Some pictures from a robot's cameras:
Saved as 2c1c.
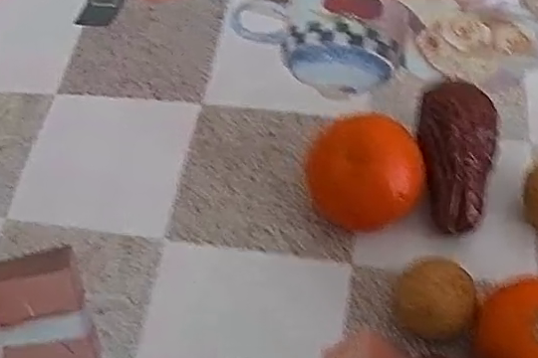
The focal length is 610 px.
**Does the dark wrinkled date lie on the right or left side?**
Right

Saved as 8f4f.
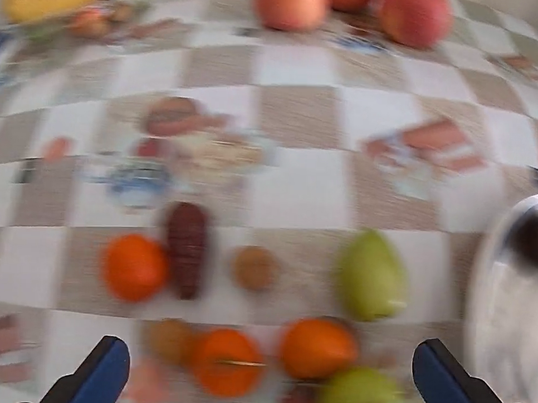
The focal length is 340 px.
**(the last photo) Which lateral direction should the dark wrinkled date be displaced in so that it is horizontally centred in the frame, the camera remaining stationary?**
Right

